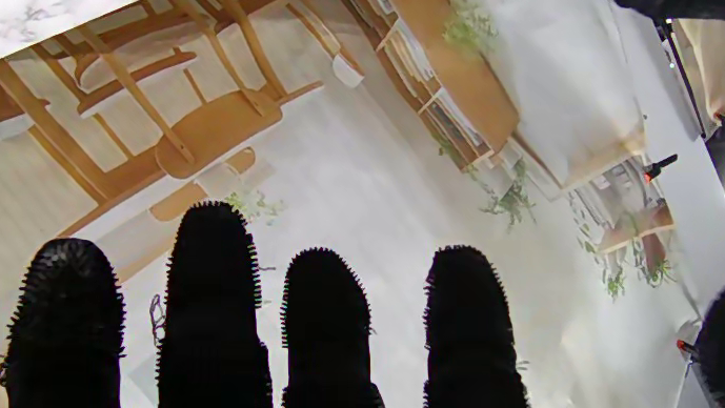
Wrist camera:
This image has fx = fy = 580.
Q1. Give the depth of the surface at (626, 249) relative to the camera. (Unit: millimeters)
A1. 1178mm.

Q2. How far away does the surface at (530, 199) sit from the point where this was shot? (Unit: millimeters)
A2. 980mm.

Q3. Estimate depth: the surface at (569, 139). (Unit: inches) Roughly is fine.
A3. 46in.

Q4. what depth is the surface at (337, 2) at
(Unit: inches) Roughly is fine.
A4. 33in.

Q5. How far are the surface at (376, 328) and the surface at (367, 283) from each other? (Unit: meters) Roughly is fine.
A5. 0.05m.

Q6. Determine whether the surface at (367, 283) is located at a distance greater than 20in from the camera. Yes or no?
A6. Yes.

